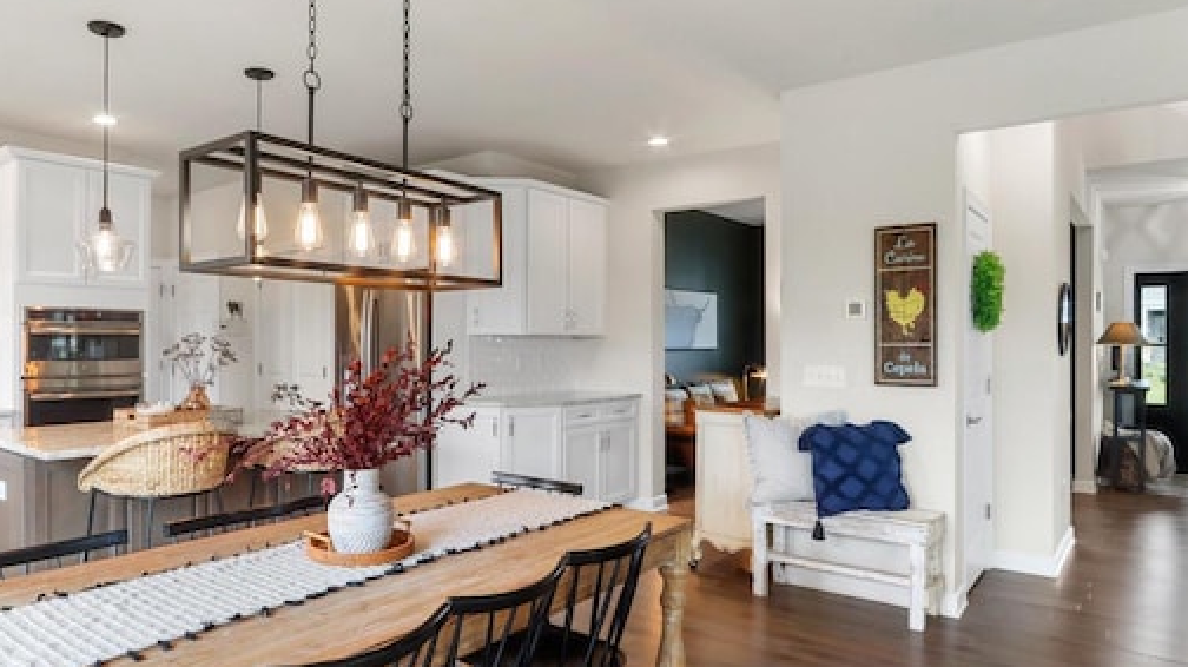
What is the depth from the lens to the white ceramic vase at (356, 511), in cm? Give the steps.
Edge pixels: (360, 469), (360, 554)
True size across the line of sight ≈ 22.0 cm
Size in pixels = 554 − 469 = 85 px
Focal length ≈ 800 px
Distance = focal length × true size ÷ size in pixels = 800 × 22.0 ÷ 85 = 207.1 cm
